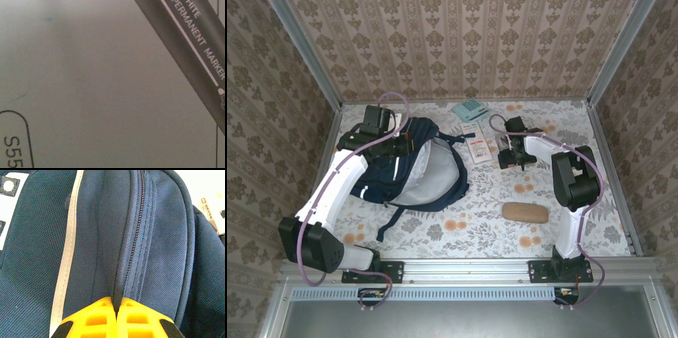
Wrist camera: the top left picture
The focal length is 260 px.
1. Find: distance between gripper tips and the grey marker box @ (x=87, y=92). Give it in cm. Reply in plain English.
The fingertips are 4.3 cm from the grey marker box @ (x=87, y=92).
